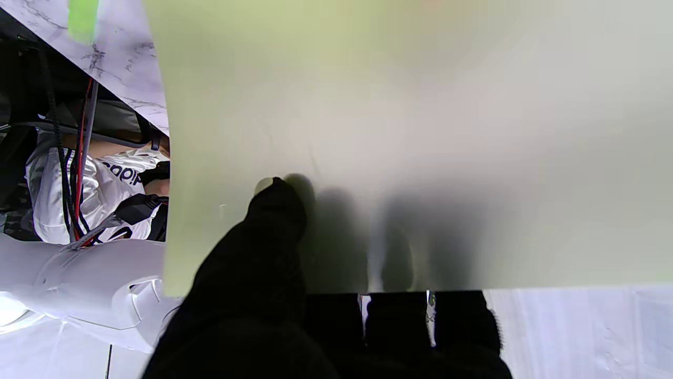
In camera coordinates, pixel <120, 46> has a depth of 28.4 centimeters.
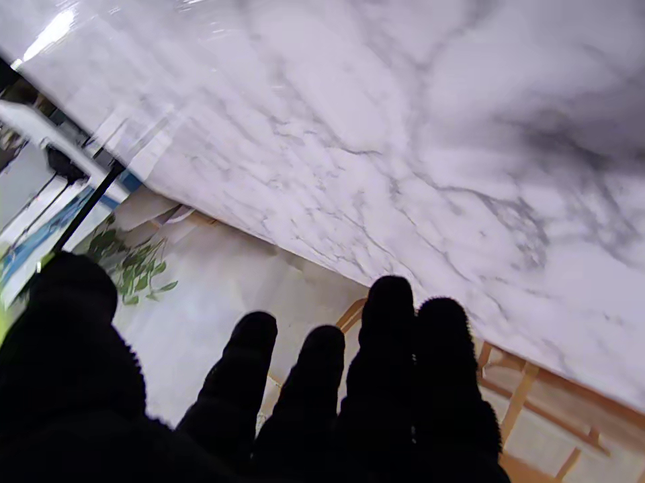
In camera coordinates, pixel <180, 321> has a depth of 65.4 centimeters.
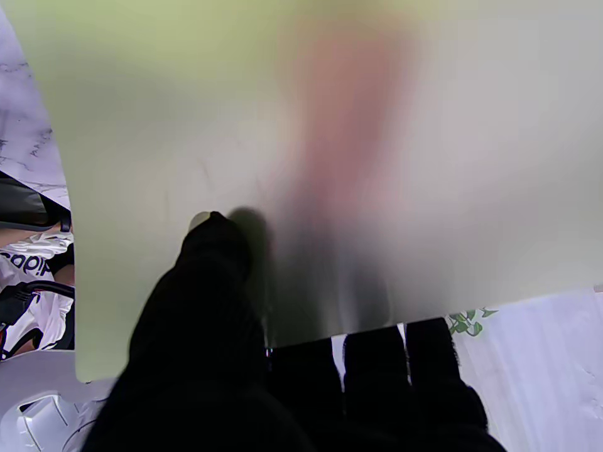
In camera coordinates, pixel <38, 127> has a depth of 31.6 centimeters.
